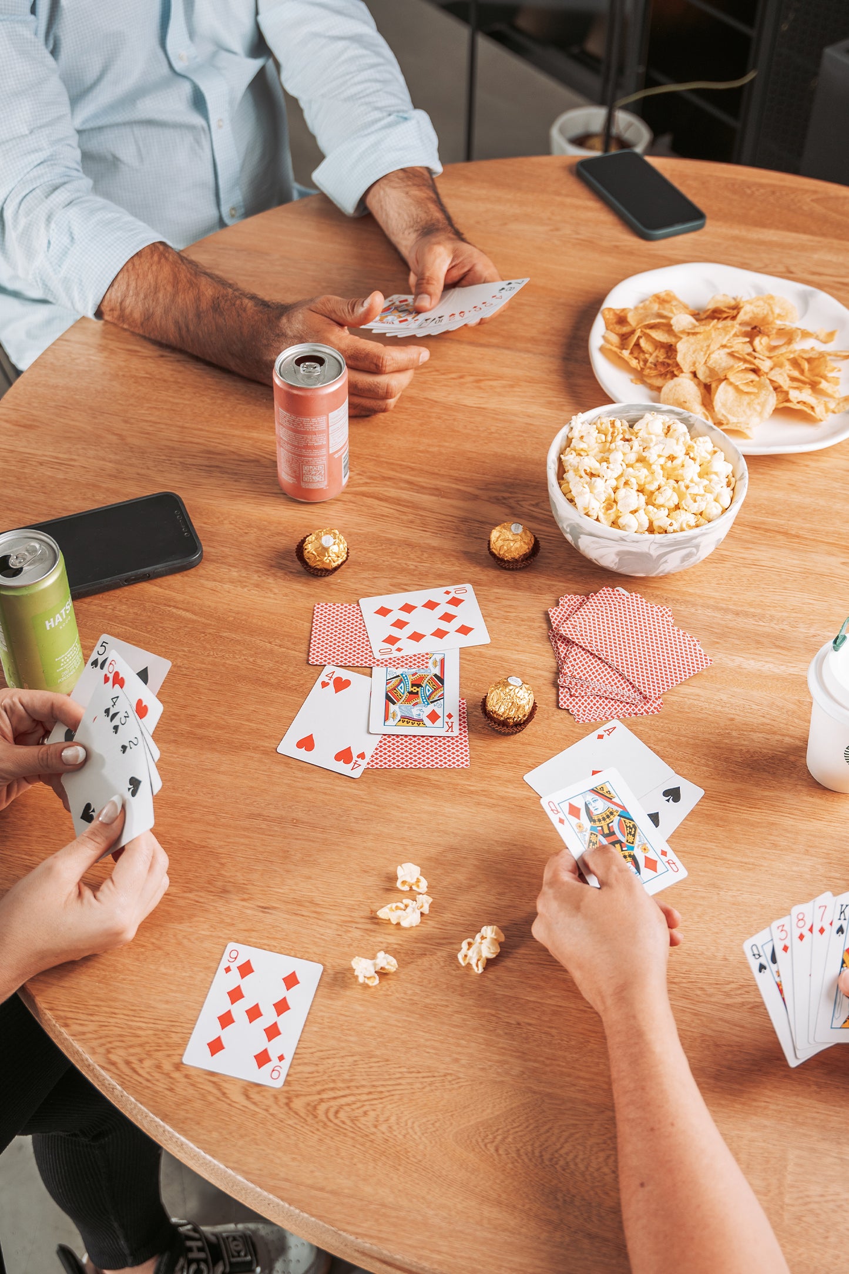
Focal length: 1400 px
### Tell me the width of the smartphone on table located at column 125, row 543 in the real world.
0.064 m.

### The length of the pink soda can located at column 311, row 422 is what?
0.124 m.

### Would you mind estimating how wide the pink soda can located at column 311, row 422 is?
0.056 m.

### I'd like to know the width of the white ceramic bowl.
0.147 m.

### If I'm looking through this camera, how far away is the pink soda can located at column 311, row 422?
1.095 m.

